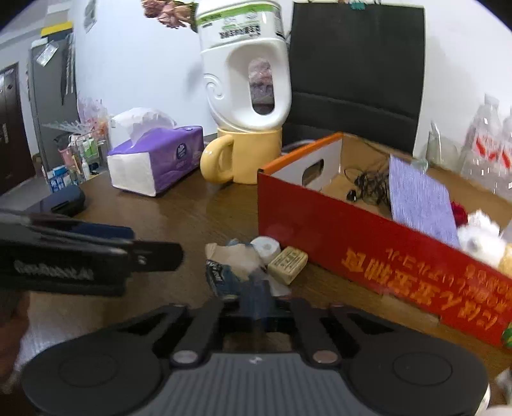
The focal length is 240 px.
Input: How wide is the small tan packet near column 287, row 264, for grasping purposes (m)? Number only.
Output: 0.024
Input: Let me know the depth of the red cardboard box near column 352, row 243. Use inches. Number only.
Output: 6.7
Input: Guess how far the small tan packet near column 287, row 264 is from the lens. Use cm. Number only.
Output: 19.1
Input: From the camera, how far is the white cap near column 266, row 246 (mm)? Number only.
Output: 214
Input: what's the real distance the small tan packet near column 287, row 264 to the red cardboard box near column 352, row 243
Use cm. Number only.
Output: 5.5
